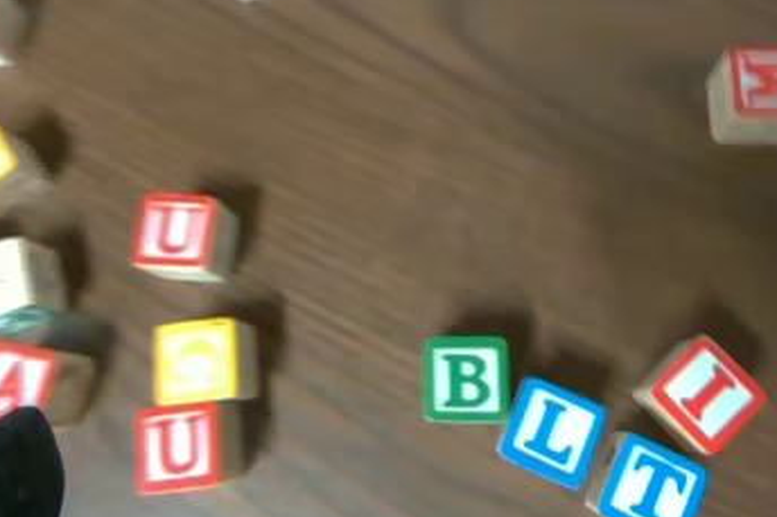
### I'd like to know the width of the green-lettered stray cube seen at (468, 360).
1.2 inches

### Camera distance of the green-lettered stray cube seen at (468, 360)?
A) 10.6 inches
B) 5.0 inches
A) 10.6 inches

